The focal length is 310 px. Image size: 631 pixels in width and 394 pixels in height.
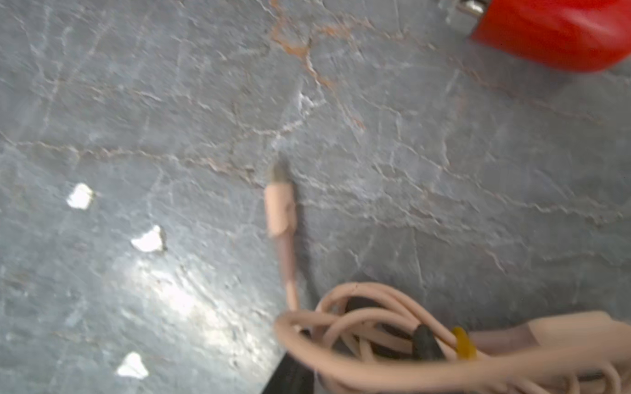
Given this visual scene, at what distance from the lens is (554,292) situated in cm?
10.3

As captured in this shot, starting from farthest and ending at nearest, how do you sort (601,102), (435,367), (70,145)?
(70,145) > (601,102) > (435,367)

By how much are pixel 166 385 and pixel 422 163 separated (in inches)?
4.54

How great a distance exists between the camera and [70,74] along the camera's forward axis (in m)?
0.128

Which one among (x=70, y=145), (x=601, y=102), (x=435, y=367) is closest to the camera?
(x=435, y=367)

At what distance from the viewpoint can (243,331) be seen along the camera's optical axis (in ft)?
0.384

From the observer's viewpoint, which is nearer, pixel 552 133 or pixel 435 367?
pixel 435 367

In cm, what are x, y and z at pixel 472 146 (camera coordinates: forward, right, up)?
(10.7, 5.9, 1.8)

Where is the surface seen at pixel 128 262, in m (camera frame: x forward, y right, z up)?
(0.123, -0.065, -0.021)

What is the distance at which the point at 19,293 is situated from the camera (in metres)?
0.128

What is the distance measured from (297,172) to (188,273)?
51mm

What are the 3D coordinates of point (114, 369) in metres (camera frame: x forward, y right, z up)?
(0.123, -0.068, -0.055)

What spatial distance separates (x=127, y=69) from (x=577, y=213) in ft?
0.574

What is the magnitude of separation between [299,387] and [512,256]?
0.270 feet

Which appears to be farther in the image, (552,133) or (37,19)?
(37,19)

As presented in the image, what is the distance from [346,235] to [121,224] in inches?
3.20

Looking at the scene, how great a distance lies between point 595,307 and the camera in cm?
10.1

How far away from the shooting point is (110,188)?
0.409 feet

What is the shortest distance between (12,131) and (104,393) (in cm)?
9.5

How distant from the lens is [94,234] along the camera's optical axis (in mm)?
125

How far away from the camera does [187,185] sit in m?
0.121

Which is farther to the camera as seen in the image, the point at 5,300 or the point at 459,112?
the point at 5,300

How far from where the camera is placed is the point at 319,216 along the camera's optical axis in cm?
11.4
